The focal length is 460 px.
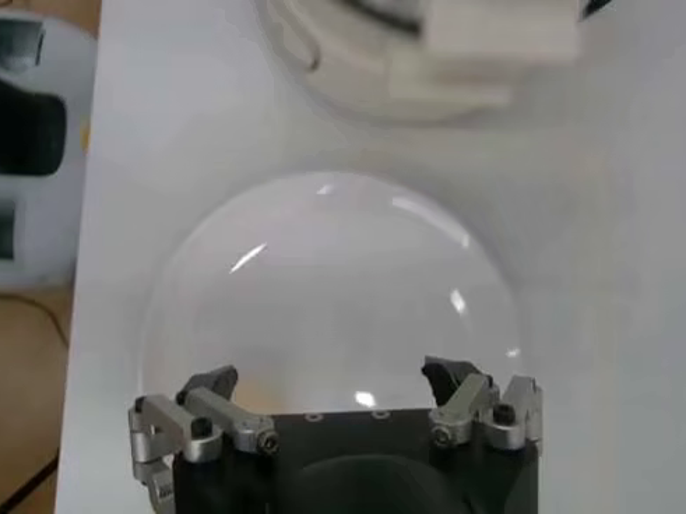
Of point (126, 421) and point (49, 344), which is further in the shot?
point (49, 344)

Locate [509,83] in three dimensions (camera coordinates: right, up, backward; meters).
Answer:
(0.106, 0.112, -0.307)

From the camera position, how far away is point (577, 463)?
0.416 m

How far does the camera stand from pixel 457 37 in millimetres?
236

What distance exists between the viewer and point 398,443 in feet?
0.484

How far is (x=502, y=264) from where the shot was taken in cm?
43.1

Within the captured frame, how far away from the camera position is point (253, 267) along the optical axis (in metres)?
0.395

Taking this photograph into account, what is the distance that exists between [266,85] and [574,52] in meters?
0.269

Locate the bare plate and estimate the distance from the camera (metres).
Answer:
[317, 294], 0.402 metres

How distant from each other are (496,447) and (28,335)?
1.223 m

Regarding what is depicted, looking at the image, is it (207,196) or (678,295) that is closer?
(207,196)

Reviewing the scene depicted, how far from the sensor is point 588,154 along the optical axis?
0.455 m

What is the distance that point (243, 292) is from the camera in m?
0.393

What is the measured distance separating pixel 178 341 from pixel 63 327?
2.850 feet

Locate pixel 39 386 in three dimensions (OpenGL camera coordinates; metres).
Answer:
(-0.726, -0.309, -1.046)

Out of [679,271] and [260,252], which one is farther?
[679,271]

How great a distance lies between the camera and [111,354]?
14.84 inches

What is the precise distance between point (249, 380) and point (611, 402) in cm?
32.0
